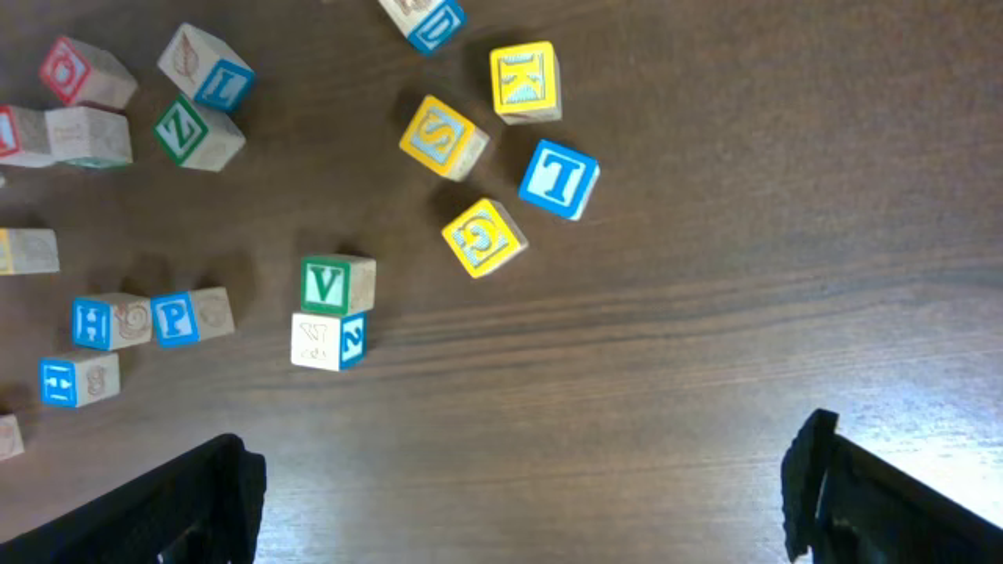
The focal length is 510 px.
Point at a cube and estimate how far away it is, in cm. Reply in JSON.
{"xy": [207, 69], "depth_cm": 28.2}
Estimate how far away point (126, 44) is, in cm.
32.9
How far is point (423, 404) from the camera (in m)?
0.306
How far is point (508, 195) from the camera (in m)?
0.282
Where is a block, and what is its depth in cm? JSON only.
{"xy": [444, 140], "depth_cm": 25.6}
